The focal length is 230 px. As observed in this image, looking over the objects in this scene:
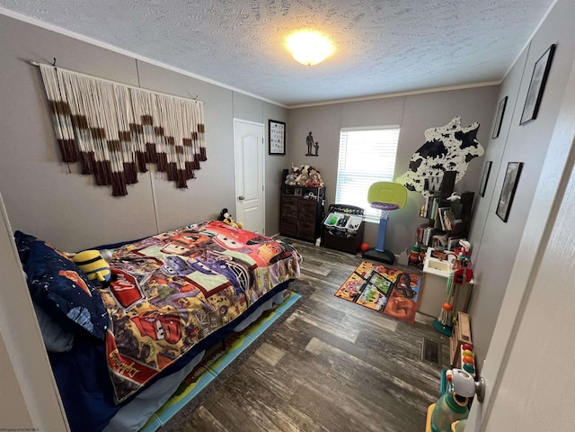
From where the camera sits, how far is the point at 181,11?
4.91ft

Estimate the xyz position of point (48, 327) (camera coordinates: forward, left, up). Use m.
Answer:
(1.07, 1.13, -0.52)

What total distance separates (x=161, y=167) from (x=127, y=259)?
1.09m

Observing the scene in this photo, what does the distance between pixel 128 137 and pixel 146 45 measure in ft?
2.78

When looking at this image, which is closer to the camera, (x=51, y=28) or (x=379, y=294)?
(x=51, y=28)

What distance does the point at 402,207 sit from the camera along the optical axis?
335cm

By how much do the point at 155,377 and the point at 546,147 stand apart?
2420 millimetres

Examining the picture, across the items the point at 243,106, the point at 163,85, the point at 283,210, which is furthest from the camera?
the point at 283,210

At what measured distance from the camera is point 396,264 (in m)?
3.50

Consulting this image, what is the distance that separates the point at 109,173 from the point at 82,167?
0.65ft

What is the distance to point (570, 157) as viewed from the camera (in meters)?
0.46

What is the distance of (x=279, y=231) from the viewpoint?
4.67 m

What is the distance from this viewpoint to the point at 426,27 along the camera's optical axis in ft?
5.28

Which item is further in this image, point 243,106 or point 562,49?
point 243,106

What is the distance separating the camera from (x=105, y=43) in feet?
6.55

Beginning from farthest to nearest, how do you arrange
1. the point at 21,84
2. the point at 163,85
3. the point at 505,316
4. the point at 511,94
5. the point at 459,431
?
1. the point at 163,85
2. the point at 511,94
3. the point at 21,84
4. the point at 459,431
5. the point at 505,316

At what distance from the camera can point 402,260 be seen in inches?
138

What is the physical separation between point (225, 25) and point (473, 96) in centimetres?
302

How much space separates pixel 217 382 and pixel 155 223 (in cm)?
183

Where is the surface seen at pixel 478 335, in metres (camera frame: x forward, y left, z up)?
(1.53, -1.29, -0.81)

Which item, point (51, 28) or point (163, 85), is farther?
point (163, 85)

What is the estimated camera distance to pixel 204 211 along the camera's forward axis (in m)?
3.18

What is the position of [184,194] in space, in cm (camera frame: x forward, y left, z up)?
(289, 132, 27)
